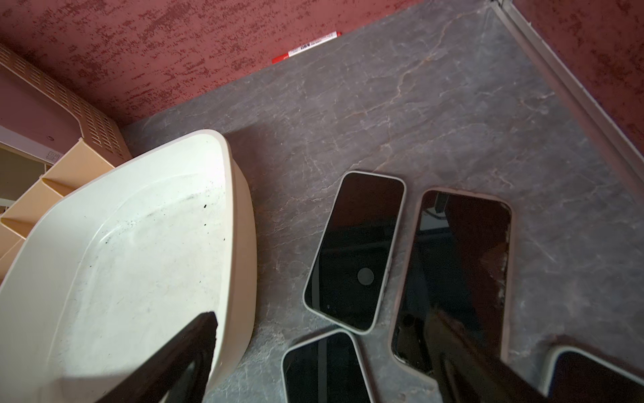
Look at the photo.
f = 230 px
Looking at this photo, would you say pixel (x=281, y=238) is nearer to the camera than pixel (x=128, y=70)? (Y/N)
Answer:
Y
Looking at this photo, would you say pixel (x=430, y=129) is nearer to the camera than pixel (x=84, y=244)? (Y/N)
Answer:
Y
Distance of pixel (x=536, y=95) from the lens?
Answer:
~247 millimetres
